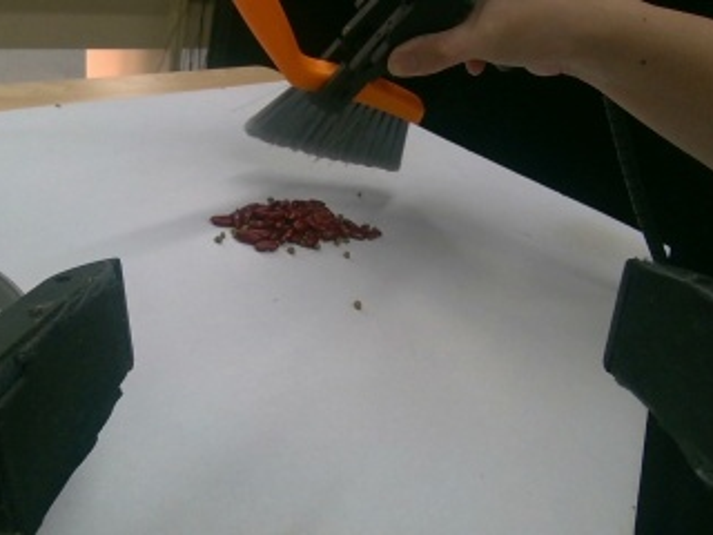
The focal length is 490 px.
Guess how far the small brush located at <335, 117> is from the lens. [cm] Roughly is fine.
~37 cm.

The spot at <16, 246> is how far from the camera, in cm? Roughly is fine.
~25 cm.

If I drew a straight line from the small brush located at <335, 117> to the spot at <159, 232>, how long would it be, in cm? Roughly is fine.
~16 cm.

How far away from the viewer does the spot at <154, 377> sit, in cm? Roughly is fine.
~22 cm.

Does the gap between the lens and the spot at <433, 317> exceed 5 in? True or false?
True.

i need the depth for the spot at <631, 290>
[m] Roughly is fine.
~0.09 m.

